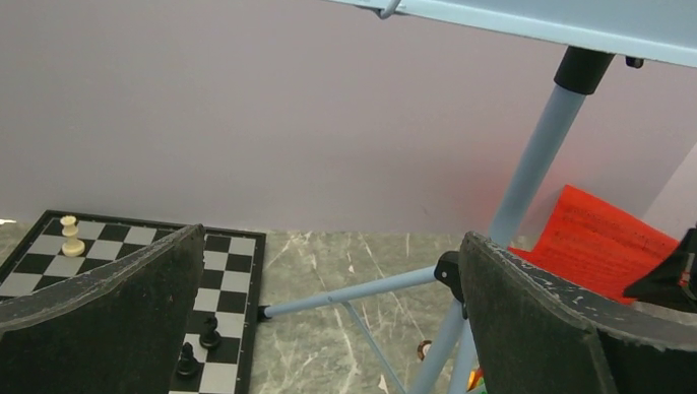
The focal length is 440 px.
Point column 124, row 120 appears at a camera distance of 59 cm.
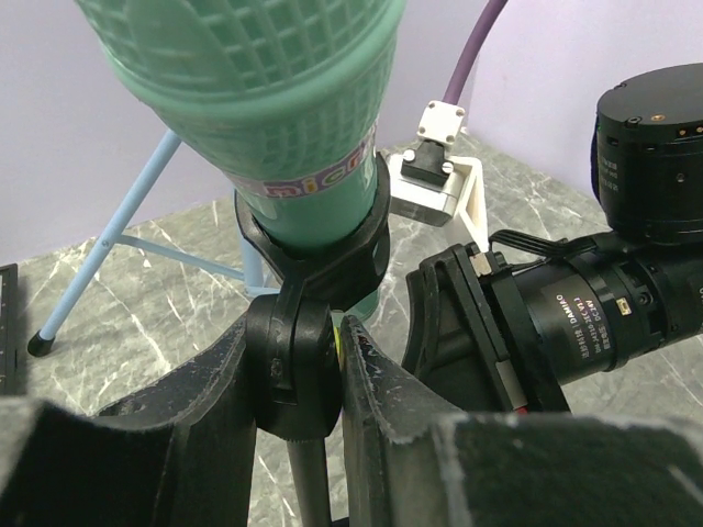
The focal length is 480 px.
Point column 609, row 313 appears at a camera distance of 21 cm.
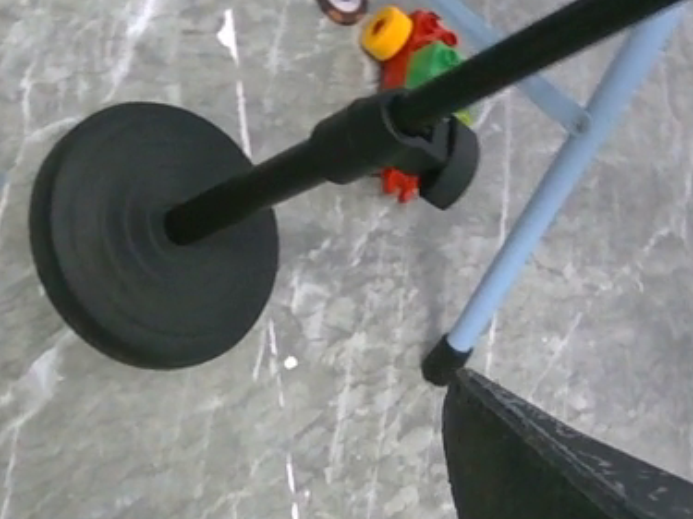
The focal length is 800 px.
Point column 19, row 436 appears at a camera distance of 28 cm.
